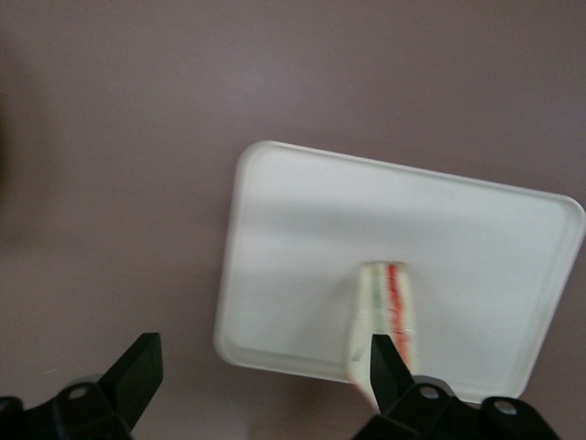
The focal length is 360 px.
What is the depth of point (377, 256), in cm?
40.1
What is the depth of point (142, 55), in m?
0.36
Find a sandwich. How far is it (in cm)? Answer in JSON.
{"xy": [388, 302], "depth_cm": 40.9}
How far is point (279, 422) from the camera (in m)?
0.46
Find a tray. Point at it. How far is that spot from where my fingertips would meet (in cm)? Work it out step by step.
Where the fingertips would meet: at (269, 338), depth ≈ 16.3 cm
Tray: at (302, 230), depth ≈ 39.5 cm
Forward = object depth - fingertip depth = 39.5 - 16.3 = 23.2 cm
Right of the fingertips ≈ 2.0 cm
Down from the fingertips ≈ -4.6 cm
Total distance = sqrt(forward^2 + right^2 + down^2) = sqrt(23.2^2 + 2.0^2 + (-4.6)^2) = 23.7 cm
